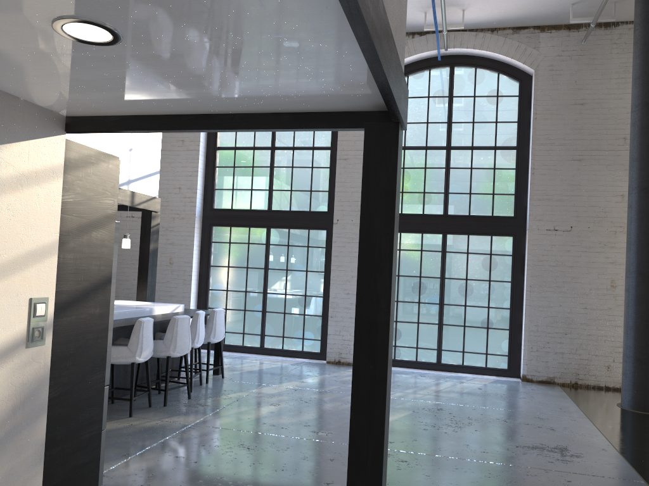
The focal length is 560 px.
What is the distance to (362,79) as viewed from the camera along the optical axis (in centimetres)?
225

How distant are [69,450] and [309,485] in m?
1.60

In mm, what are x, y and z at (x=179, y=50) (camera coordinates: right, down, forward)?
(-528, -731, 2038)

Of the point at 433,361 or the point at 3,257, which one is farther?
the point at 433,361

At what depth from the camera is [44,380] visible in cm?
301

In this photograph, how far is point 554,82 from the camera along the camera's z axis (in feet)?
27.9

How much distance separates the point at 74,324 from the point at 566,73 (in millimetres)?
7907

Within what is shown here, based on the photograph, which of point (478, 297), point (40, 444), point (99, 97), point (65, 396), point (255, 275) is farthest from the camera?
point (255, 275)

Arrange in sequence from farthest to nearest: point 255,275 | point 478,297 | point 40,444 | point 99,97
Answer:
point 255,275
point 478,297
point 40,444
point 99,97

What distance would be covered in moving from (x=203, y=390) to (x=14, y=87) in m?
4.77

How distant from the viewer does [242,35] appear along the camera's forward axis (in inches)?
73.8

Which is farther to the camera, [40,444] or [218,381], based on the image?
[218,381]

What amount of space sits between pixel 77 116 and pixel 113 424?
125 inches

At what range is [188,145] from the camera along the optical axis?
9.92 metres

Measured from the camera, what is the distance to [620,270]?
8.17 metres

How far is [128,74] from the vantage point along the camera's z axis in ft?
7.67

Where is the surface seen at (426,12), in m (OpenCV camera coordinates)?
(1.52, -3.56, 8.37)

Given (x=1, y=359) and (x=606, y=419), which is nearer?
(x=1, y=359)

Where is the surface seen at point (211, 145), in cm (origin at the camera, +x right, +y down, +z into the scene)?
(-203, -190, 1010)

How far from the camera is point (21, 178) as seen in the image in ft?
9.17

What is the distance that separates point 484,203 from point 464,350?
7.77 feet

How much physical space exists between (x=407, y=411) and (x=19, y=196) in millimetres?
4685

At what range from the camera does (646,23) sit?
7.00 metres
